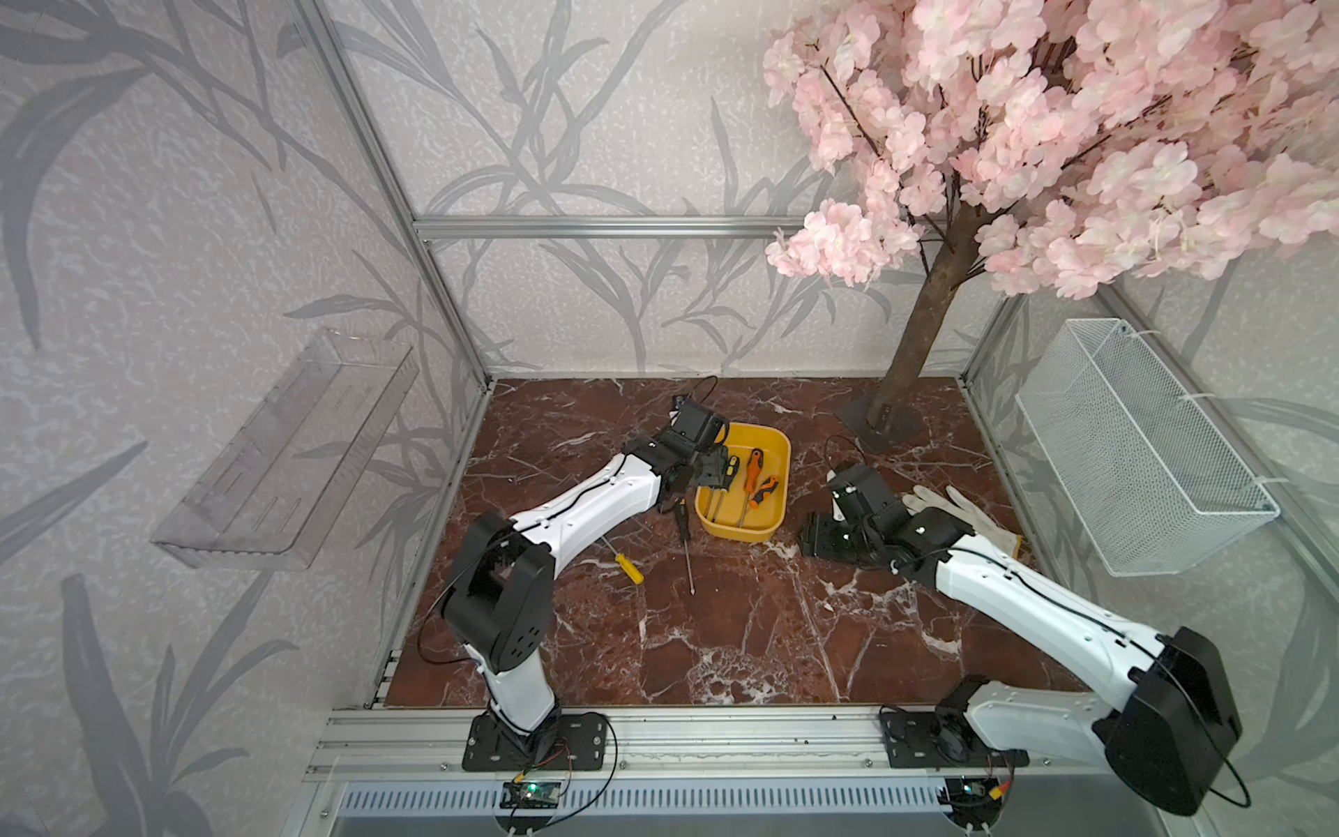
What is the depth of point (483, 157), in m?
0.881
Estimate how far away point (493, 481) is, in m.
1.048
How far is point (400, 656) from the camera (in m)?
0.829
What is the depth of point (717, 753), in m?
0.741
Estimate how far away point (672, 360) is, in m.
1.245
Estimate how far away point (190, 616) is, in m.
0.573
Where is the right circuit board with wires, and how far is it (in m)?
(977, 801), 0.726 m
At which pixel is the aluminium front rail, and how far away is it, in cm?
(641, 741), 76.2 cm
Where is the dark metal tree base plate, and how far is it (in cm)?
(911, 430), 112.6 cm
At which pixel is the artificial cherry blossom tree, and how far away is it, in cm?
(1079, 149), 56.6 cm
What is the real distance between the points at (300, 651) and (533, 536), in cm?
52.2
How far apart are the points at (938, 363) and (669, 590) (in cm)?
84.0
